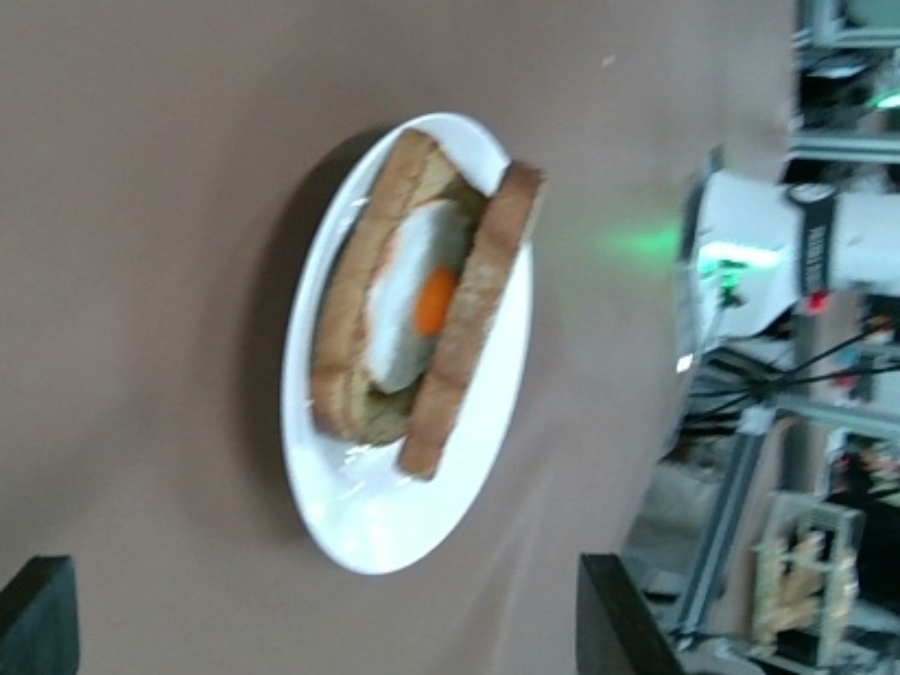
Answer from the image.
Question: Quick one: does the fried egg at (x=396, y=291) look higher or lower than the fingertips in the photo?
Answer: Higher

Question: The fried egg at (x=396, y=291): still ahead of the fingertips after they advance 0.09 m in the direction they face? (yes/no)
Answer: Yes

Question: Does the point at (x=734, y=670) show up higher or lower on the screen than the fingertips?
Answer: Lower

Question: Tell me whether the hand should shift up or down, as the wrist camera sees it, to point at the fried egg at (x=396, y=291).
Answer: Up

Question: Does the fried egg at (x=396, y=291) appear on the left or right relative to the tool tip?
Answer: Right

